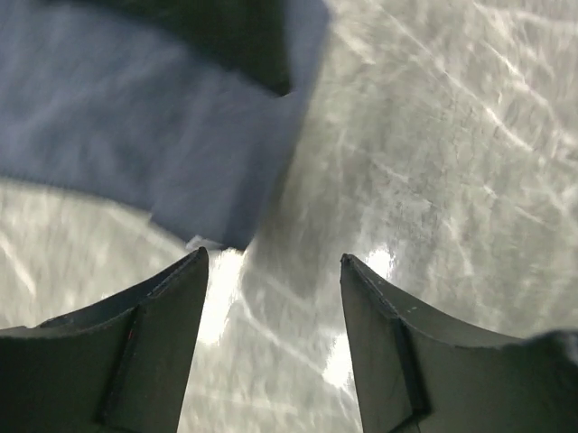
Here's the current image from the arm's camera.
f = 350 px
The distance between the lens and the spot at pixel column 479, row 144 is 0.23 metres.
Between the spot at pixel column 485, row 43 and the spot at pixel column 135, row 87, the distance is 0.23 metres.
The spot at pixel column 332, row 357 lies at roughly 0.24 metres from the camera.
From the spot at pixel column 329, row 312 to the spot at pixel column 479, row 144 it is 0.15 metres.
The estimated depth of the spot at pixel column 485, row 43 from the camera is 0.22 metres.
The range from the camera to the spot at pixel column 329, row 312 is 0.23 metres.
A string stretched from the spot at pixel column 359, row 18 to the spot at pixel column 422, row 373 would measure 0.23 metres.
